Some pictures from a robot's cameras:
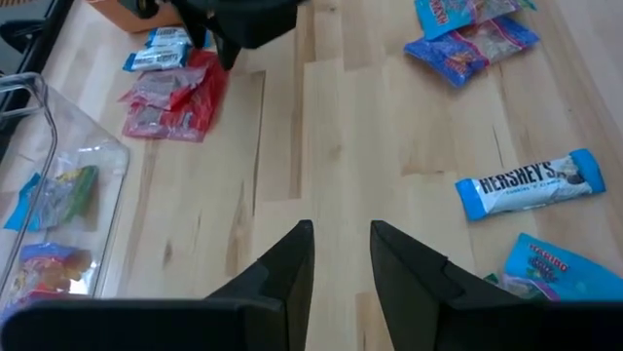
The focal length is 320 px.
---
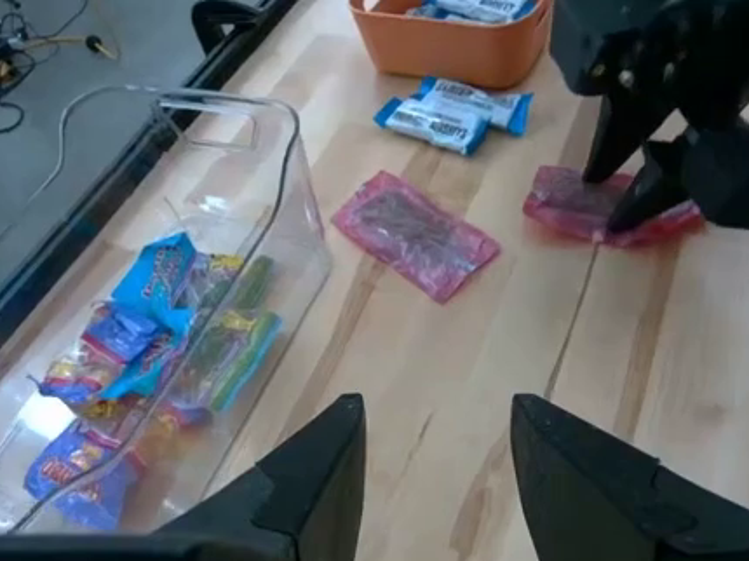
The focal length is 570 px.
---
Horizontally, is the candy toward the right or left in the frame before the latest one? Right
